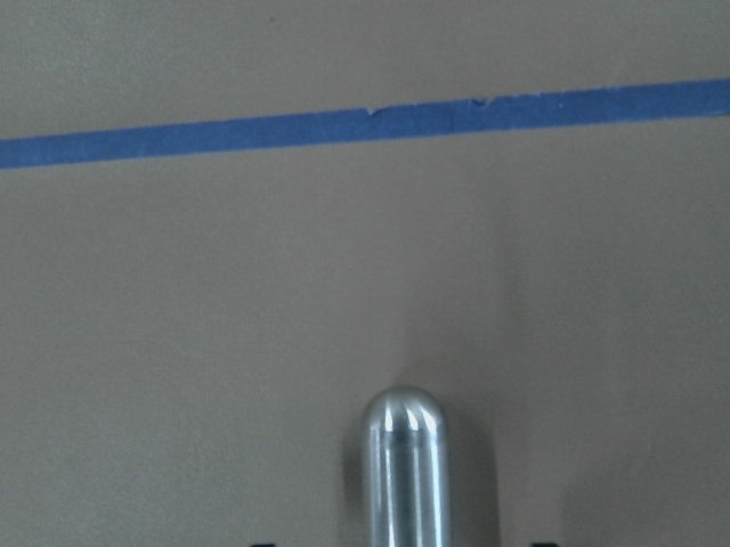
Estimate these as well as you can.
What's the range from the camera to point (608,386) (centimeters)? 15.2 centimeters
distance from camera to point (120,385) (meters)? 0.177 meters
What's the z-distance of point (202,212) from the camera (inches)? 6.7 inches
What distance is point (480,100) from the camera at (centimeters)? 15.3 centimeters
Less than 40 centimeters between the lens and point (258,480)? yes
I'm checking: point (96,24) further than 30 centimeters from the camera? no
